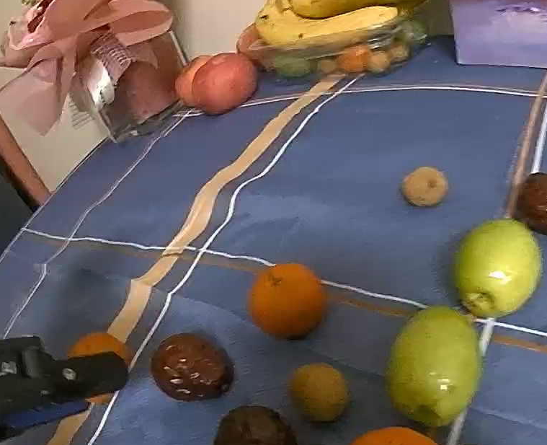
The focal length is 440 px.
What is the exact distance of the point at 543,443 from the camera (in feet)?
0.424

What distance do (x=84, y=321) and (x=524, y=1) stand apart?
0.460 meters

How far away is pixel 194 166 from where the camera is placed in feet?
1.414

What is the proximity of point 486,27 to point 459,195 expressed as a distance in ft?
0.731

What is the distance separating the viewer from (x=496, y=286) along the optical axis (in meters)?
0.165

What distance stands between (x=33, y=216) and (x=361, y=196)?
1.742 ft

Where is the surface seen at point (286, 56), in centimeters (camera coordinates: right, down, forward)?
(0.5, -19.0, 48.2)

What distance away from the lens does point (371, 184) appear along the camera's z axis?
0.953 ft

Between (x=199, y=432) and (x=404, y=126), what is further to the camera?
(x=404, y=126)

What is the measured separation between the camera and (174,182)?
42.6cm

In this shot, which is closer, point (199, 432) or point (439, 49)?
point (199, 432)

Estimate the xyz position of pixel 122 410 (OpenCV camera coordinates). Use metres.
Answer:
(-0.097, 0.105, 0.241)

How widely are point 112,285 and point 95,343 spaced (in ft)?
0.356

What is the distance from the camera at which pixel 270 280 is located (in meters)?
0.219

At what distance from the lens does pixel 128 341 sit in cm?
28.3

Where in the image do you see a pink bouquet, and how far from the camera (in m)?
[103, 44], 0.480 m

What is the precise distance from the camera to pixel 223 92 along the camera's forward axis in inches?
19.54

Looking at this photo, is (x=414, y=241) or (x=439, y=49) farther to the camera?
(x=439, y=49)
